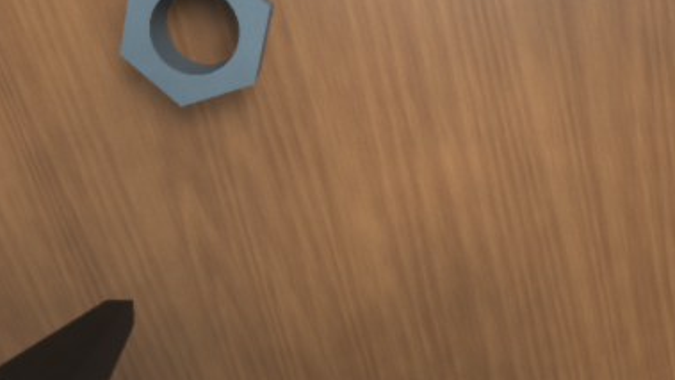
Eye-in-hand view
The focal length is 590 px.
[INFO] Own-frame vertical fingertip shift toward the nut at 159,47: up
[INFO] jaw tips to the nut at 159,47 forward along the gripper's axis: 68 millimeters
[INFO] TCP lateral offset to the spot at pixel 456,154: right: 17 millimeters
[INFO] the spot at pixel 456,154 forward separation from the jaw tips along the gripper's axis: 83 millimeters
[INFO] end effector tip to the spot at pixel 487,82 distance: 89 millimeters
